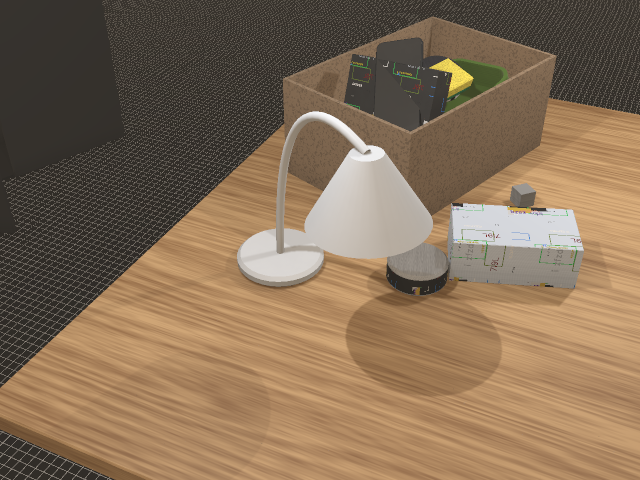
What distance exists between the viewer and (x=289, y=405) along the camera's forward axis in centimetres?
90.4

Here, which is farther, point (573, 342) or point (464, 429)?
point (573, 342)

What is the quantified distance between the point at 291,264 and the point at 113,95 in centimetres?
195.6

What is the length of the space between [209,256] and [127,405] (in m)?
0.29

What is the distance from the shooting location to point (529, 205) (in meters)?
1.23

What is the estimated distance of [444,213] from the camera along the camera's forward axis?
1.22m

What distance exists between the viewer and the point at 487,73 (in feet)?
4.42

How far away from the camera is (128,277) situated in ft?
3.59

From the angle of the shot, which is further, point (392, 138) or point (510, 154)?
point (510, 154)

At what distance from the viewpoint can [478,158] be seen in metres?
1.25

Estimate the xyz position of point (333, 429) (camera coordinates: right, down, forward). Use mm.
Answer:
(15, 213, 875)

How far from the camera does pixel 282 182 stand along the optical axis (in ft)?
3.37

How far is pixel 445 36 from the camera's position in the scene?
1.43 m

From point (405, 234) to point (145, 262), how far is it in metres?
0.44

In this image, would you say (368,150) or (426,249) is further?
(426,249)

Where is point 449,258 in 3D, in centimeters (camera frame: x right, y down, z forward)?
(18.3, 2.6, 109.9)

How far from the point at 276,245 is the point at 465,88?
44.6 cm
